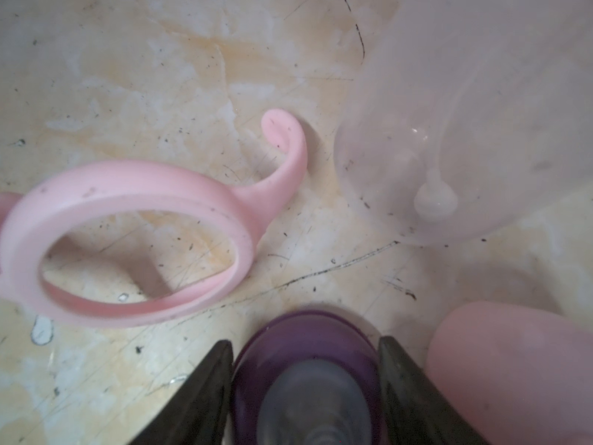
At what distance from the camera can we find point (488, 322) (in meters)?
0.099

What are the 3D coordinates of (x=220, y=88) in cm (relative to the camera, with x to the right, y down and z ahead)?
(-4.2, -6.9, 13.8)

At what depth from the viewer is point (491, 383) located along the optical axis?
0.086m

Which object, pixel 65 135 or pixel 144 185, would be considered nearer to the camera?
pixel 144 185

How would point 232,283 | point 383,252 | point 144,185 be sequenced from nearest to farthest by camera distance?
point 144,185 → point 232,283 → point 383,252

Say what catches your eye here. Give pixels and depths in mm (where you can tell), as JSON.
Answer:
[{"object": "domed pink cap", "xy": [540, 369], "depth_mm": 79}, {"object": "loose pink handle ring", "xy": [128, 238]}]

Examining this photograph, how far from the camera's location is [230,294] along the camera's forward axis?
0.116m

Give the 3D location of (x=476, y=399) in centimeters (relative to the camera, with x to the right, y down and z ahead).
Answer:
(6.5, 5.9, 8.9)

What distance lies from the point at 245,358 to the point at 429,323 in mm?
87

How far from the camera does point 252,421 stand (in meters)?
0.087

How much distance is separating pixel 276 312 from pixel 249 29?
0.151 meters

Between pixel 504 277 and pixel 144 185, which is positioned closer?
pixel 144 185

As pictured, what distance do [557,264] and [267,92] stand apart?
0.592 feet

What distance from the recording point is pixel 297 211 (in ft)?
0.414

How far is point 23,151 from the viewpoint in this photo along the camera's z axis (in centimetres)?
12.4

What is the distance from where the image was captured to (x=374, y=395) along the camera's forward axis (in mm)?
90

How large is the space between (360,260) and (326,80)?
0.321 ft

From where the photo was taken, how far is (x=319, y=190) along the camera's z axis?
12.9 centimetres
